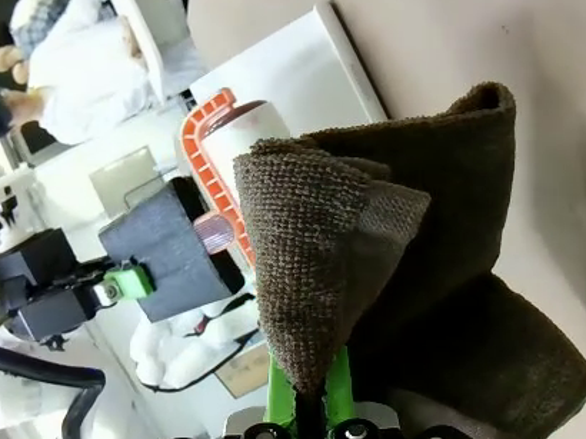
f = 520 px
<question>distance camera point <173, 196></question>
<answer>31.1 centimetres</answer>
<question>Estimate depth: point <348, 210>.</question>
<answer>11.5 centimetres</answer>
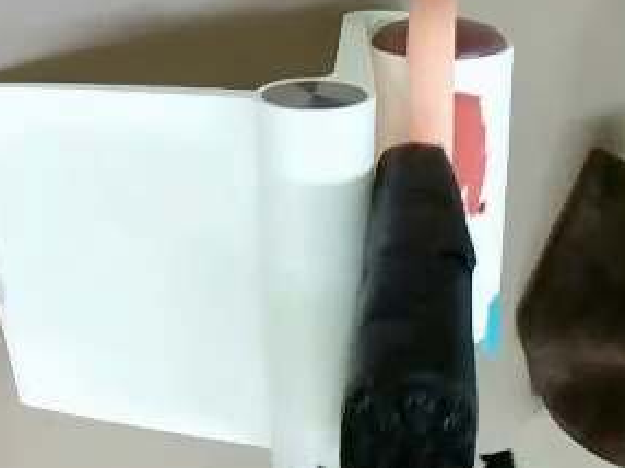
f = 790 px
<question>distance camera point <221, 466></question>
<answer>29.5 centimetres</answer>
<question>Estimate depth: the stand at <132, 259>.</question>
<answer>19.8 centimetres</answer>
